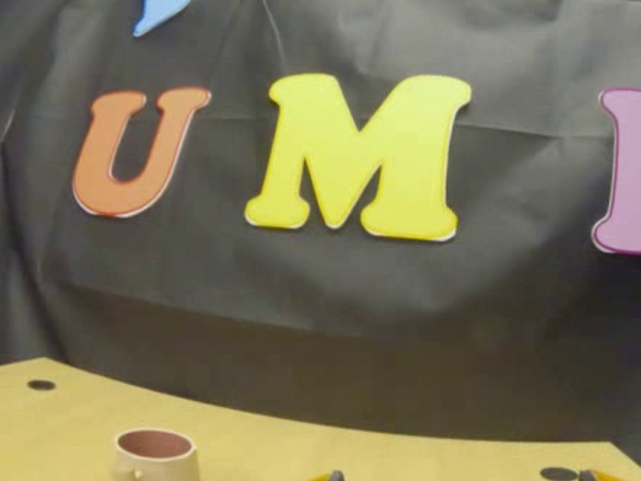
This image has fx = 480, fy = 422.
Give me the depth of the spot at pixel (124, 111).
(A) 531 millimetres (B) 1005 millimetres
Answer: B
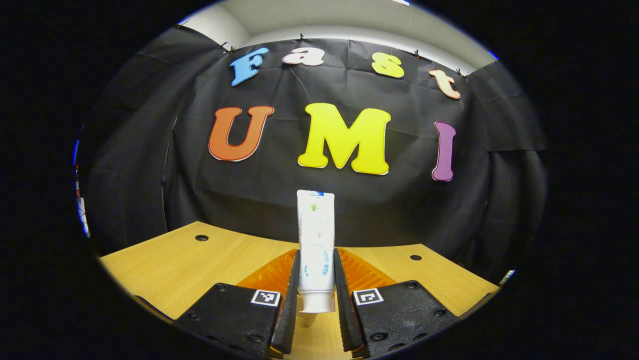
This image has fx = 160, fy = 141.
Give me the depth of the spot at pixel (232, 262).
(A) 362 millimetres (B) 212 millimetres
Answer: A
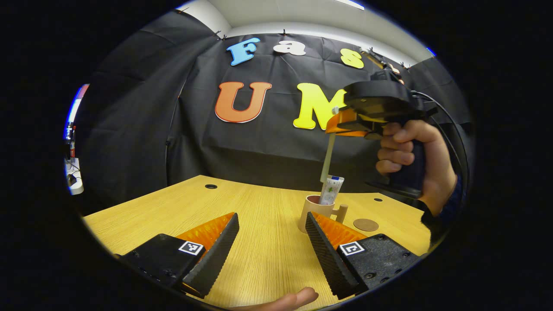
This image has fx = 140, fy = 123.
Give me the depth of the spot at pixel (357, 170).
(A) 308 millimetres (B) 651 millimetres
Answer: B
